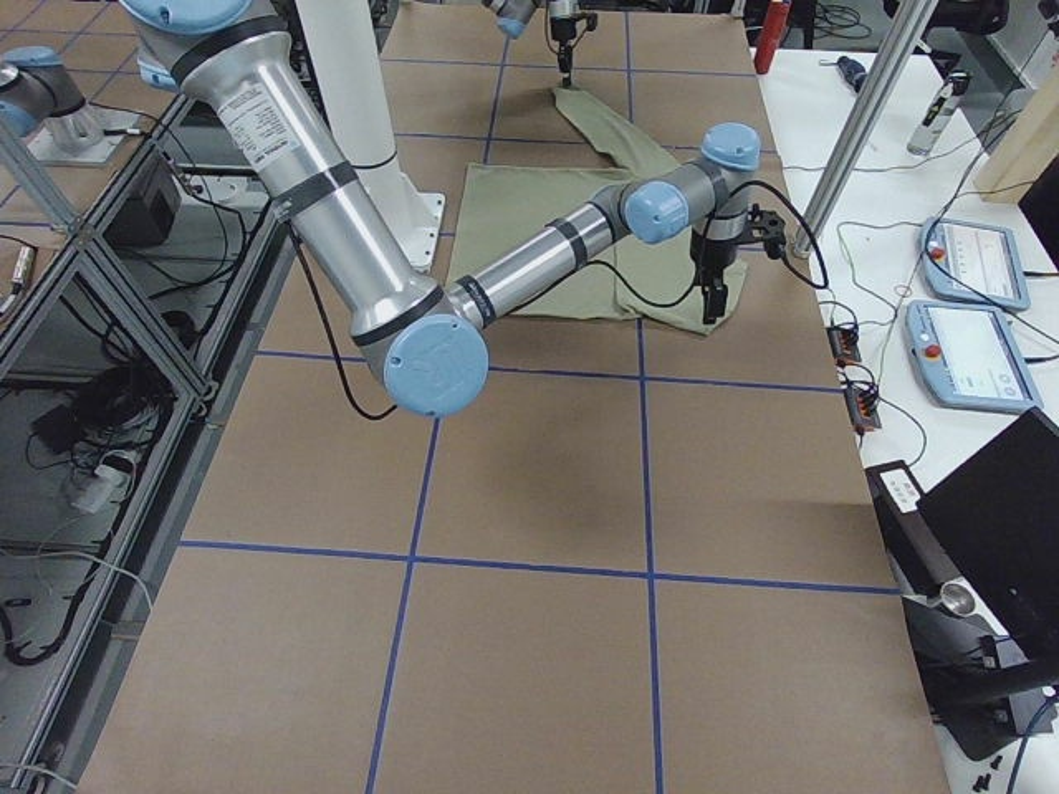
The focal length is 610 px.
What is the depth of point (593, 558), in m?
1.03
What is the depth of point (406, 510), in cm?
107.8
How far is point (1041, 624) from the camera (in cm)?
86.4
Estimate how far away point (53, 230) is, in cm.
150.8
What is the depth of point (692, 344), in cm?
129.4
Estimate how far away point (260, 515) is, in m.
1.07
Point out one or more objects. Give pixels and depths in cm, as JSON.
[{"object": "red bottle", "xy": [771, 35], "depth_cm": 200.9}, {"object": "clear spray bottle", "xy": [934, 118], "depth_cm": 177.1}, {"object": "aluminium frame post", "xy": [907, 28], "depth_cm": 101.4}, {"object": "black monitor and stand", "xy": [973, 556], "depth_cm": 93.7}]
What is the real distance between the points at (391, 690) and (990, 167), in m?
2.01
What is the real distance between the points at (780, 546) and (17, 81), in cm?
200.3
